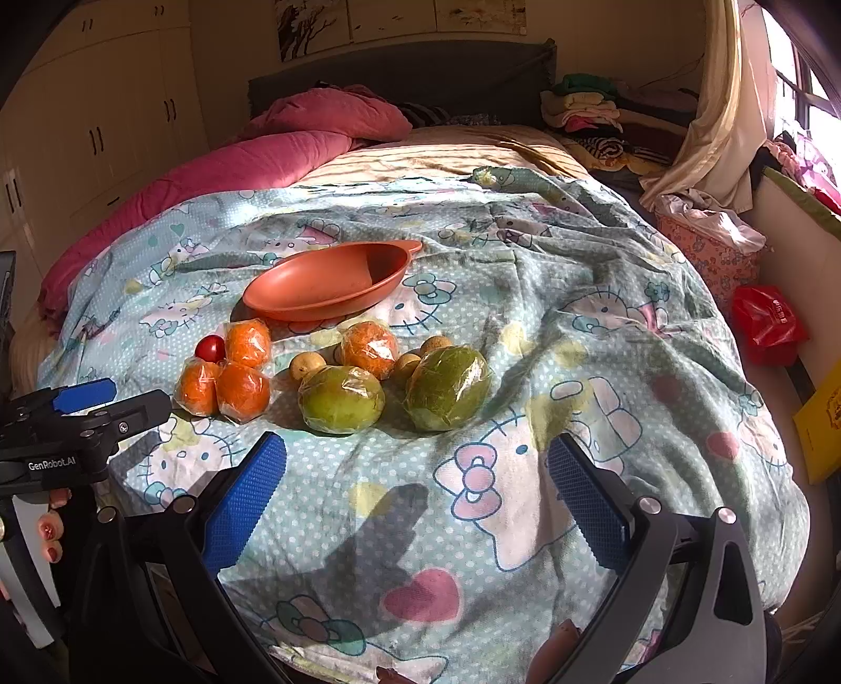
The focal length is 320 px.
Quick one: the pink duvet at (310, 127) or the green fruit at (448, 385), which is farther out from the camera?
The pink duvet.

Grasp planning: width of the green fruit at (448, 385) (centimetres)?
~4.7cm.

